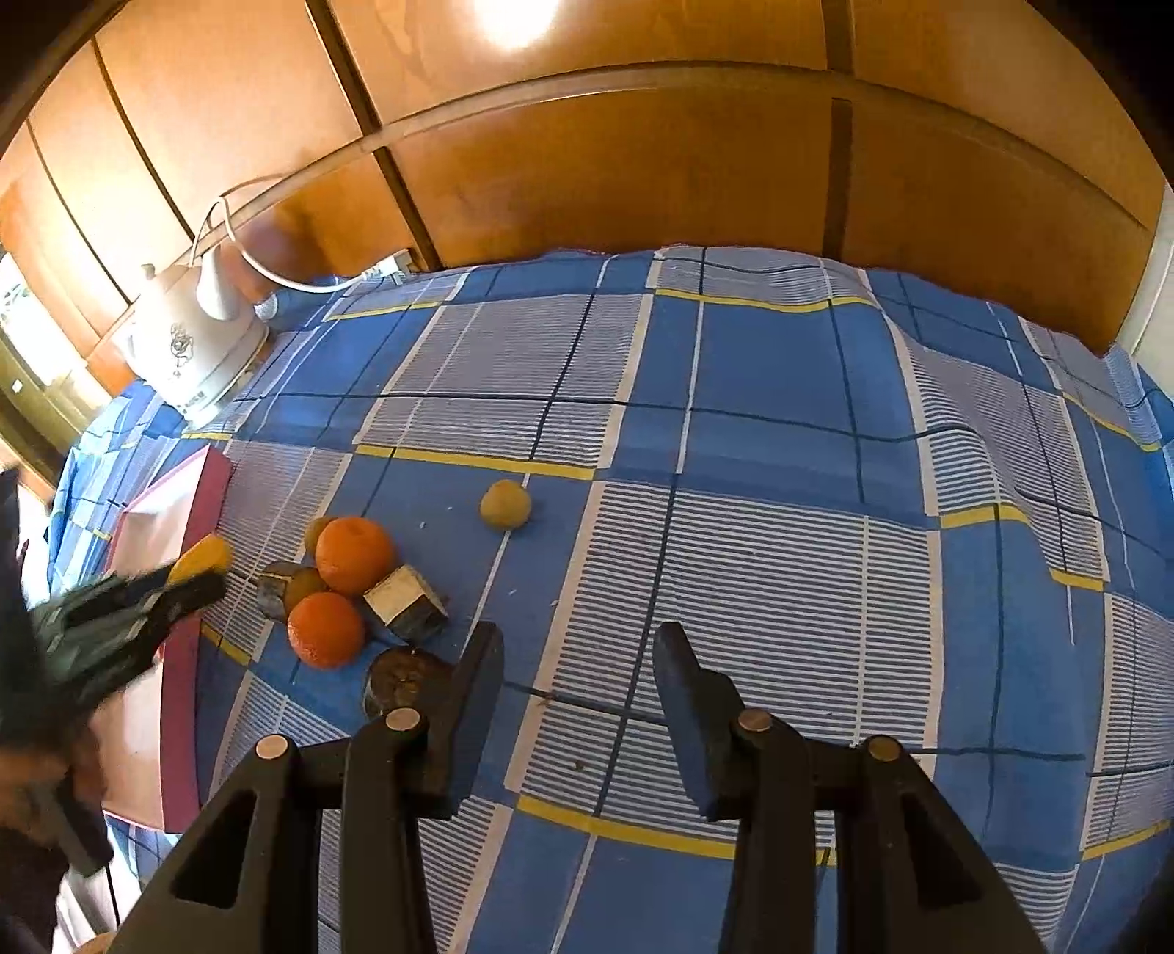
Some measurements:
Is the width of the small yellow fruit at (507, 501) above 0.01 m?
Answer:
yes
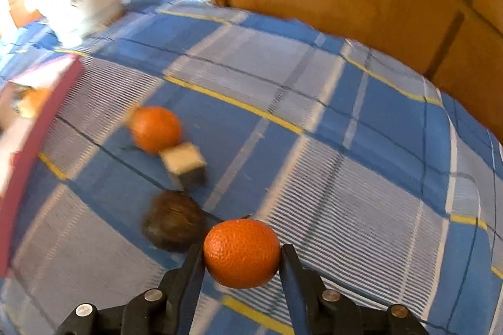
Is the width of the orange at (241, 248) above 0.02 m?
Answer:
yes
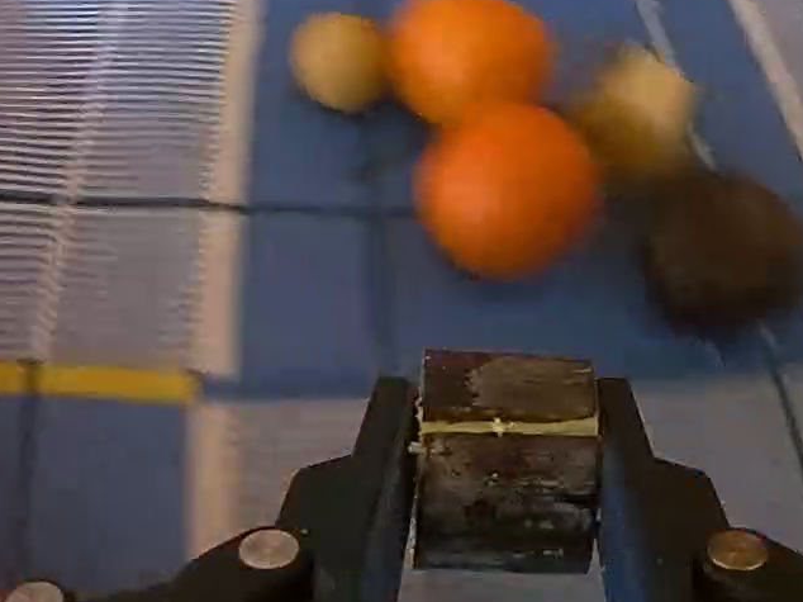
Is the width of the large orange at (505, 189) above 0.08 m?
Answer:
no
